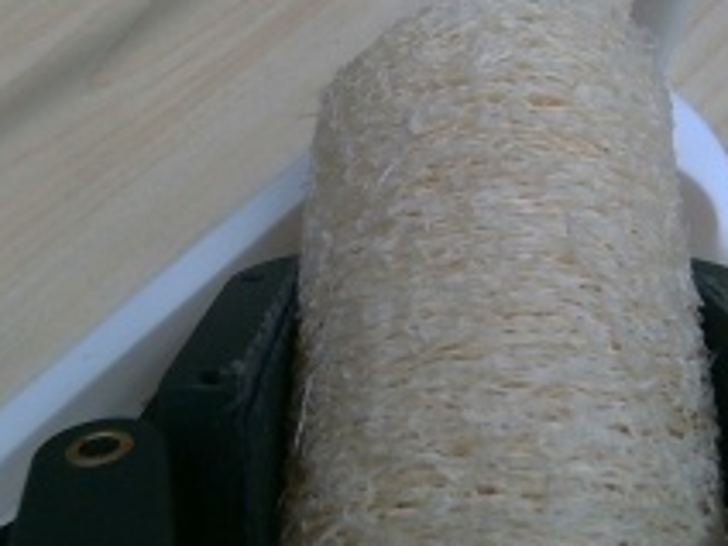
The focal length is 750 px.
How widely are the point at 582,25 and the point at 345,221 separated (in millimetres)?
31

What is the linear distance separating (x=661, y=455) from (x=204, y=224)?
9.6 cm

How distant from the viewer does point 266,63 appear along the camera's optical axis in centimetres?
15.0

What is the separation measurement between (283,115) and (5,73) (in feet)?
0.189

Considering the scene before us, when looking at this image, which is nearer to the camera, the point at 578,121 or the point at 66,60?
the point at 578,121

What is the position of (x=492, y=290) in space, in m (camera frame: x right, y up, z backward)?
(0.011, -0.001, -0.060)

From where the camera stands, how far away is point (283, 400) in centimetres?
7.5

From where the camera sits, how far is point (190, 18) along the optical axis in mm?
156

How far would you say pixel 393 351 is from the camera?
61mm

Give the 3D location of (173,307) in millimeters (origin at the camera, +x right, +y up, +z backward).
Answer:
(-27, -5, -111)

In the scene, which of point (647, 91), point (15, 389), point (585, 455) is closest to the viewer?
point (585, 455)

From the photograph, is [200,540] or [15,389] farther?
[15,389]

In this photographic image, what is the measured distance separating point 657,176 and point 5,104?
0.129m

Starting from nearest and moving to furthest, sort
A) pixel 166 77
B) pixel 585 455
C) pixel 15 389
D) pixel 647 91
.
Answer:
pixel 585 455
pixel 647 91
pixel 15 389
pixel 166 77

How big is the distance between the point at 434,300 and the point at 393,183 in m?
0.013

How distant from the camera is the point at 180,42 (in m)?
0.154

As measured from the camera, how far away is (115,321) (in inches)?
4.33

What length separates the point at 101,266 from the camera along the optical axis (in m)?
0.133

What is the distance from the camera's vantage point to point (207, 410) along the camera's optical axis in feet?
0.220

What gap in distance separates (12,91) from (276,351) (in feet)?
0.346

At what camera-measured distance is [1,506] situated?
101 millimetres

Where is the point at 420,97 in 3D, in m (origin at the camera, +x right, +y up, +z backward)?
(0.006, 0.017, -0.071)

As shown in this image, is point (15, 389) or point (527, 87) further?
point (15, 389)
